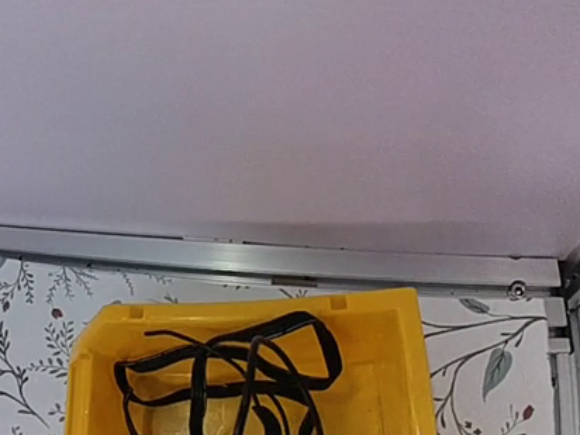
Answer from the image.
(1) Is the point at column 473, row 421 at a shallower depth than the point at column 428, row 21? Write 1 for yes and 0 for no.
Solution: 0
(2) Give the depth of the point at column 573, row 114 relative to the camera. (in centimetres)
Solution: 20
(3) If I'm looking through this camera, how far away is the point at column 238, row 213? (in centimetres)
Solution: 30
